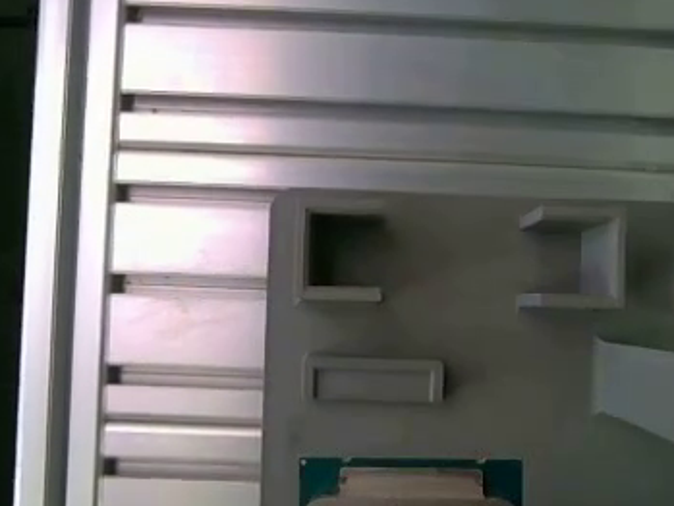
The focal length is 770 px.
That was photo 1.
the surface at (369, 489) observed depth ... 15.4 cm
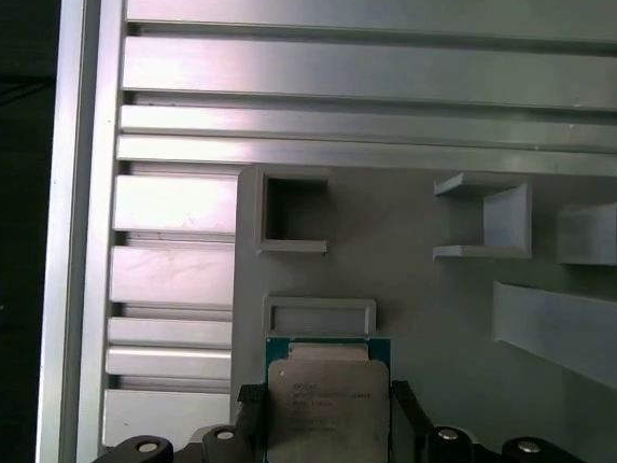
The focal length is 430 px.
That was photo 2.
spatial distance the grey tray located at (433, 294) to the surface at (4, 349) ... 120.1 cm
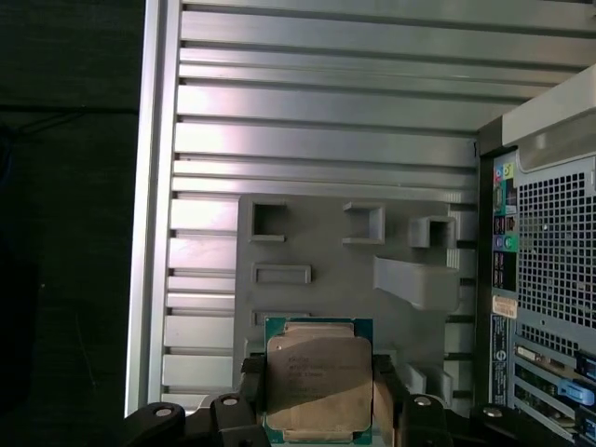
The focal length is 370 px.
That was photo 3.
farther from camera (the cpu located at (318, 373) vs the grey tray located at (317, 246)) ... the grey tray
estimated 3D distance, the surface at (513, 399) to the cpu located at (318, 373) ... 32.0 cm
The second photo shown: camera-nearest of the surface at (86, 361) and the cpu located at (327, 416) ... the cpu located at (327, 416)
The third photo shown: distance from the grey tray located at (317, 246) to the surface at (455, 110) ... 21.2 cm
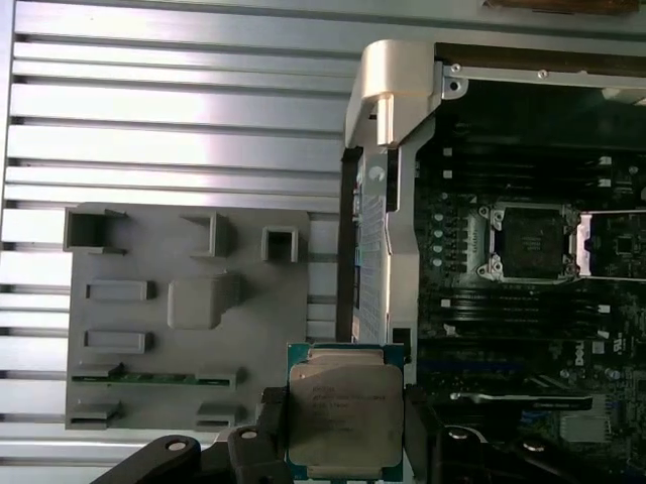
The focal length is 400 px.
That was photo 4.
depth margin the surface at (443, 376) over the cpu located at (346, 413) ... 19.0 cm
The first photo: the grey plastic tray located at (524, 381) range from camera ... 32.8 cm
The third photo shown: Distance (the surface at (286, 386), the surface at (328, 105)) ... 31.3 cm
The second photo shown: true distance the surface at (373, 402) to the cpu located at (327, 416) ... 1.7 cm
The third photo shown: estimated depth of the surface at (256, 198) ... 34.4 cm
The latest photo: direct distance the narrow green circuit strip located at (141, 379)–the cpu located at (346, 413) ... 27.3 cm
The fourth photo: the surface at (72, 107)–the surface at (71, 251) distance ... 14.9 cm
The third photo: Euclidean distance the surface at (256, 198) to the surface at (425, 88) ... 22.2 cm
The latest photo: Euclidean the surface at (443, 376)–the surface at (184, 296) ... 22.7 cm
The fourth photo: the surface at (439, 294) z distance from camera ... 36.7 cm
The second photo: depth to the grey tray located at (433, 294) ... 23.3 cm
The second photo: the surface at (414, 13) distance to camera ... 24.5 cm
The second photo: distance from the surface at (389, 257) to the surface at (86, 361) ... 17.7 cm
